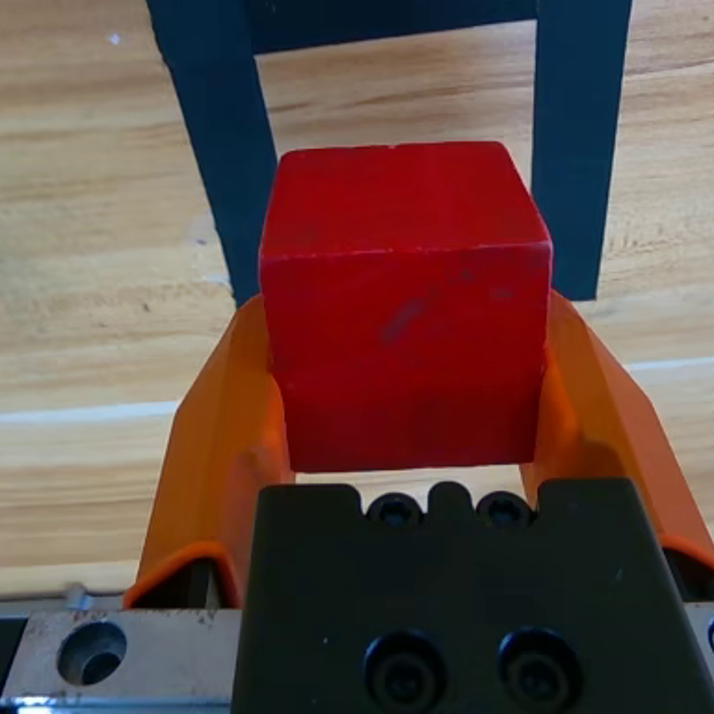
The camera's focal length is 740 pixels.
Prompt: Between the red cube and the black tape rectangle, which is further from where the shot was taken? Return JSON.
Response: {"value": "black tape rectangle"}

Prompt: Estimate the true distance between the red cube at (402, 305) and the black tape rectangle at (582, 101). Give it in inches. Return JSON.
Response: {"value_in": 3.6}

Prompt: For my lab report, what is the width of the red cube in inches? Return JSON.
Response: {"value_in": 1.6}

